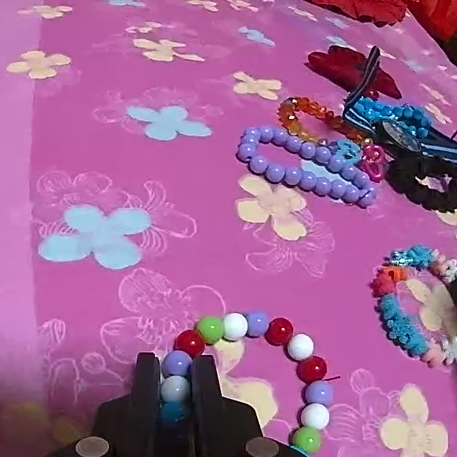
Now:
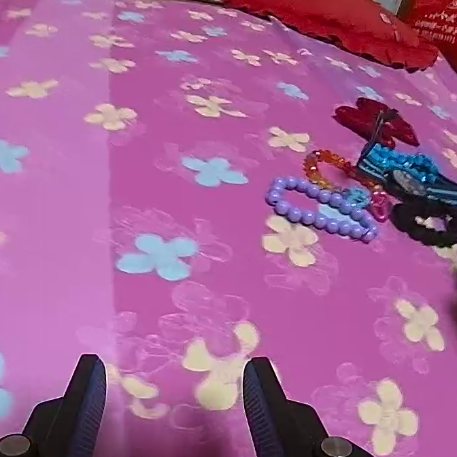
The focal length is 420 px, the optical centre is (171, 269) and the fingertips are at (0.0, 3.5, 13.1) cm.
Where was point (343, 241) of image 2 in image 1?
[335, 205]
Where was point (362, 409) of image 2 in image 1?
[385, 430]
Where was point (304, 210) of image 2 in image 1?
[286, 167]
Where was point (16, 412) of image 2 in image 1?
out of view
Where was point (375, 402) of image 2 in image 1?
[399, 419]
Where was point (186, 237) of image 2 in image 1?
[133, 207]
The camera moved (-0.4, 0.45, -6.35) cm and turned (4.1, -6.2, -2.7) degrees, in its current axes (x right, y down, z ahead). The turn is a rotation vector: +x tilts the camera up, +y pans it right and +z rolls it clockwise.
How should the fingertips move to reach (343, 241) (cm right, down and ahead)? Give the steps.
In image 1: (335, 205)
Lens distortion: large, but it mostly cancels out here
Without the rotation = (335, 205) rotated by (-4.1, 6.2, 2.7) degrees = (391, 242)
Disparity in x = 391 - 343 = 48 px
Pixels from centre = 391 - 171 = 220 px
Depth = (focal length · move right - pixels from centre · move ahead) / disparity = (420 · (-0.4) - 220 · (-6.35)) / 48 = (-168 - (-1397)) / 48 = 1229 / 48 = 25.6 cm
Right of the camera ≈ 11.1 cm
Down from the camera ≈ -1.8 cm
From the fingertips = (right, down, depth) - fingertips = (11.1, -1.8, 25.6) - (0.0, 3.5, 13.1) = (11.1, -5.3, 12.5) cm
Is that point where the fingertips would close? no
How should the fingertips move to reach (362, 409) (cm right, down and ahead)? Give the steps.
In image 1: (385, 430)
Lens distortion: large, but it mostly cancels out here
Without the rotation = (385, 430) rotated by (-4.1, 6.2, 2.7) degrees = (445, 490)
Disparity in x = 445 - 362 = 83 px
Pixels from centre = 445 - 171 = 274 px
Depth = (focal length · move right - pixels from centre · move ahead) / disparity = (420 · (-0.4) - 274 · (-6.35)) / 83 = (-168 - (-1739.9)) / 83 = 1571.9 / 83 = 18.9 cm
Right of the camera ≈ 9.7 cm
Down from the camera ≈ 7.1 cm
From the fingertips = (right, down, depth) - fingertips = (9.7, 7.1, 18.9) - (0.0, 3.5, 13.1) = (9.7, 3.6, 5.8) cm
Is that point where the fingertips would close? no
